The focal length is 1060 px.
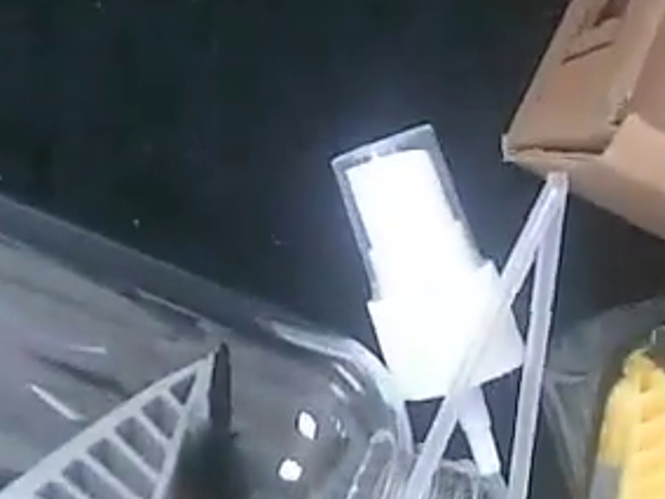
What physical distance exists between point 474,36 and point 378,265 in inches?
1.70

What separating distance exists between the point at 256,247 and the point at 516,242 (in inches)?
1.77

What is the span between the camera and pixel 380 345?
0.177 meters

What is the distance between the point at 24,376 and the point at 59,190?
4.1cm

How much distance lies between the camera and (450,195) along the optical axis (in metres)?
0.176

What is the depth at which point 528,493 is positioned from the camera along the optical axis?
7.40 inches

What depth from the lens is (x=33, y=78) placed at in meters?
0.176

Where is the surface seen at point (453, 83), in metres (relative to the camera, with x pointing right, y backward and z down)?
(0.021, -0.182, -0.029)

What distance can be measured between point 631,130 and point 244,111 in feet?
0.232

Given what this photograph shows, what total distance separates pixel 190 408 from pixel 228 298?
0.140 ft

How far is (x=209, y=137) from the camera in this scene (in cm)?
17.9

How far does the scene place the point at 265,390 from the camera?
0.499 feet

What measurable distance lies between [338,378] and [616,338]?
0.048 meters

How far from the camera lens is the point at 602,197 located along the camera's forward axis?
0.529 ft

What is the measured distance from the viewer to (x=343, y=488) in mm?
154

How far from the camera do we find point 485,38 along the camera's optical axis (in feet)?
0.598

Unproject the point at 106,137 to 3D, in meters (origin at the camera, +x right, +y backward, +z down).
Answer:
(-0.038, -0.178, -0.019)

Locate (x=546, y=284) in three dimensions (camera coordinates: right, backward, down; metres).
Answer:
(0.036, -0.180, 0.006)
